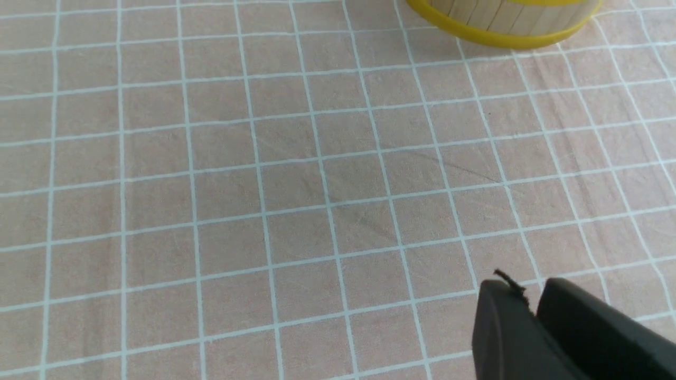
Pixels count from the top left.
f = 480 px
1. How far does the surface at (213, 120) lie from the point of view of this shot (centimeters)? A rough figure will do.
37 cm
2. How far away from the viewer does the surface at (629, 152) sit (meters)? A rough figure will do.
0.40 m
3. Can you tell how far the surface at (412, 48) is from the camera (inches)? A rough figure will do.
17 in
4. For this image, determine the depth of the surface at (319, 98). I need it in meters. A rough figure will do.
0.39 m
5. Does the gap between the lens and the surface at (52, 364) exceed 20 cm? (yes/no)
yes
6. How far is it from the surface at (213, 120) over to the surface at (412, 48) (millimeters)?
183 mm
